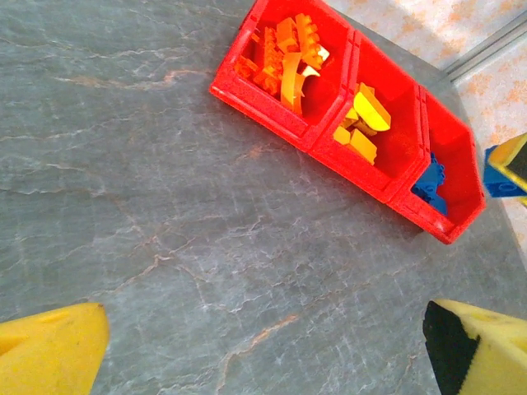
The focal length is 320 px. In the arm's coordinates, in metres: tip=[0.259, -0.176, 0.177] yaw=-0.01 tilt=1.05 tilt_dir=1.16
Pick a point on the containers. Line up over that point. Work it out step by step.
Containers: pixel (263, 116)
Where the gripper would land: (130, 343)
Offset right in the picture: about 0.084 m
Offset up in the picture: about 0.208 m
Picture right, in the arm's axes = (cos(yaw), sin(yaw)) = (cos(-0.01), sin(-0.01)) = (1.000, -0.010)
Picture up, in the arm's axes = (-sin(yaw), cos(yaw)) = (0.010, 1.000)
Move = offset right * picture right + offset up * picture up = 0.084 * (1.000, -0.010) + 0.208 * (0.010, 1.000) = (0.086, 0.207) m
Goal = tip + move = (0.259, -0.176) + (0.086, 0.207) = (0.345, 0.031) m
Length of the move = sqrt(0.086^2 + 0.207^2) = 0.224 m
Lined up to begin with (within 0.02 m)? 0.224 >= 0.02, so no
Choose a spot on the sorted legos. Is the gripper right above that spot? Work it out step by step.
Sorted legos: pixel (284, 58)
Where the gripper would land: (130, 343)
Offset right in the picture: about 0.099 m
Offset up in the picture: about 0.282 m
Picture right, in the arm's axes = (cos(yaw), sin(yaw)) = (cos(-0.01), sin(-0.01)) = (1.000, -0.010)
Picture up, in the arm's axes = (-sin(yaw), cos(yaw)) = (0.010, 1.000)
Move = offset right * picture right + offset up * picture up = 0.099 * (1.000, -0.010) + 0.282 * (0.010, 1.000) = (0.102, 0.281) m
Goal = tip + move = (0.259, -0.176) + (0.102, 0.281) = (0.361, 0.105) m
Length of the move = sqrt(0.102^2 + 0.281^2) = 0.299 m
Lined up (within 0.02 m)? 0.299 >= 0.02, so no
